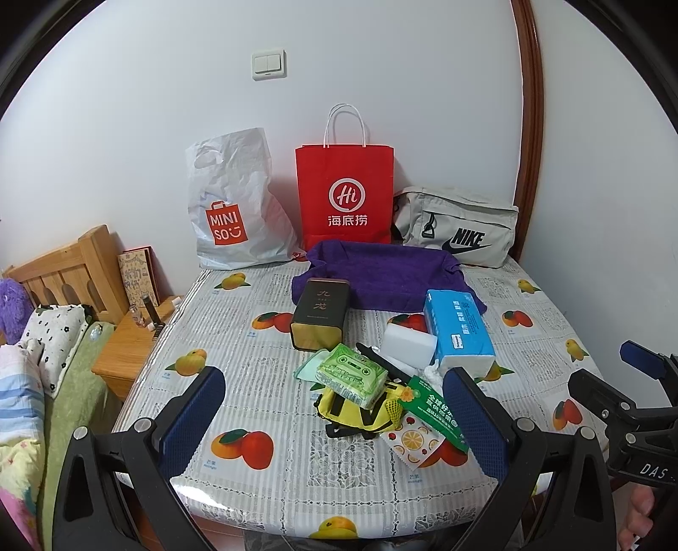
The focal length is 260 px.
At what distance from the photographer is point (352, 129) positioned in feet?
1.97

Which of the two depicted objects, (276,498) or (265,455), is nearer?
(276,498)

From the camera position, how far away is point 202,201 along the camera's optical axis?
0.49m

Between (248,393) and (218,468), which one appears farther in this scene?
(248,393)

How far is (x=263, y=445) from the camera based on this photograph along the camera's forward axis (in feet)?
0.92

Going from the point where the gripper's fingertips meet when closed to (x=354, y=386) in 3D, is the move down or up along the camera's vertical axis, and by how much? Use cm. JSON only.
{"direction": "down", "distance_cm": 7.3}

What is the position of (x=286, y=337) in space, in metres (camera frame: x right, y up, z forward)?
(-0.084, -0.075, 0.441)

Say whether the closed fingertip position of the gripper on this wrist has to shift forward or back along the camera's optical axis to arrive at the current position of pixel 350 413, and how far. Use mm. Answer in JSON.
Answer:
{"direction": "forward", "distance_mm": 173}

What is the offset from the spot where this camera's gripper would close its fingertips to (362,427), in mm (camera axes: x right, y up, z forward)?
(35, -127, 156)

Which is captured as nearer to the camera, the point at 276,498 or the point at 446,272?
the point at 276,498

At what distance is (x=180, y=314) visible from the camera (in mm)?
487

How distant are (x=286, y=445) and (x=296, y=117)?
0.72 meters

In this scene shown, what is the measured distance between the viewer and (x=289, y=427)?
0.31 metres

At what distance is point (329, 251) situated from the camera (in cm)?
63.9

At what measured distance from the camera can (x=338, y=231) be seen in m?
0.65

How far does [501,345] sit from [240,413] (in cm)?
45.3

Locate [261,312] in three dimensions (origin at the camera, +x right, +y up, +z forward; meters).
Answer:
(-0.143, -0.035, 0.494)

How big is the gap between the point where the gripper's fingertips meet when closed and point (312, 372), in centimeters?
25.5

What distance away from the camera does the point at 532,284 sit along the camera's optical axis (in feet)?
1.86

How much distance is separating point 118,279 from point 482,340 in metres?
1.10

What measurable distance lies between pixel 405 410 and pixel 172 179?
32.96 inches

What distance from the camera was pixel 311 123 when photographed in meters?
0.58

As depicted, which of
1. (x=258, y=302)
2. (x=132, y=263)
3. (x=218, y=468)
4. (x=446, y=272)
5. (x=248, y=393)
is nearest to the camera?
(x=218, y=468)

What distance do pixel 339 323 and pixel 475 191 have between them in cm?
66.9

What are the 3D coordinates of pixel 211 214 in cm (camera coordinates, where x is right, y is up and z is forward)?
(-27.2, 17.7, 51.2)

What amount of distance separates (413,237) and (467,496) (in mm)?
582

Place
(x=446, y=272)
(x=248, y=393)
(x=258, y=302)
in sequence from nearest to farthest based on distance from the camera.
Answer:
(x=248, y=393) → (x=258, y=302) → (x=446, y=272)
